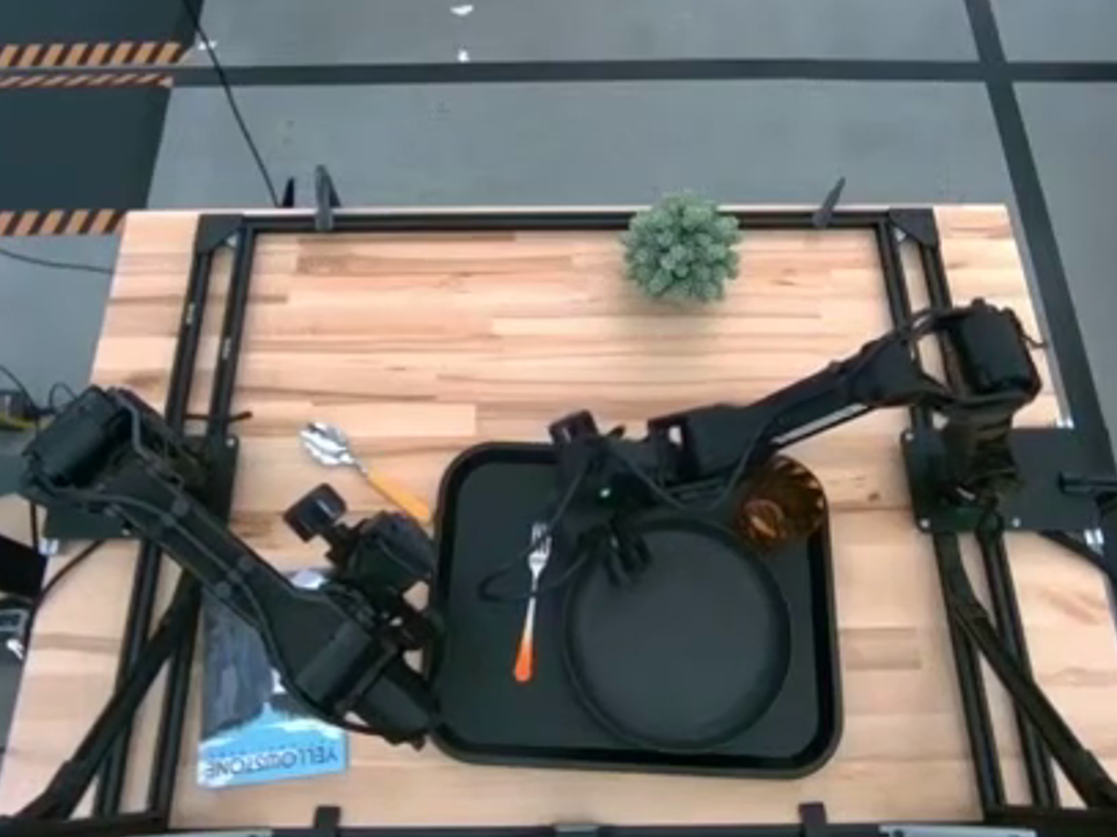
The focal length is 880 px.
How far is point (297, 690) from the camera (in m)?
0.619
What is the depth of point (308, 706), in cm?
63.3
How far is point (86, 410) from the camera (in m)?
0.660
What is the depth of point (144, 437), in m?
0.650
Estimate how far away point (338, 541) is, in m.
0.793
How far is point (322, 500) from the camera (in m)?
0.777
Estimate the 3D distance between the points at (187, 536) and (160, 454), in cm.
7.8
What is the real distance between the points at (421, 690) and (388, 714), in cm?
3.7
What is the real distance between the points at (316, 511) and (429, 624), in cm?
14.6
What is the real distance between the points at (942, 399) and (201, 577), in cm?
57.2
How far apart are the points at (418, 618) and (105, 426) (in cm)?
31.8
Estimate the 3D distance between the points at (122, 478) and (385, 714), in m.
0.272
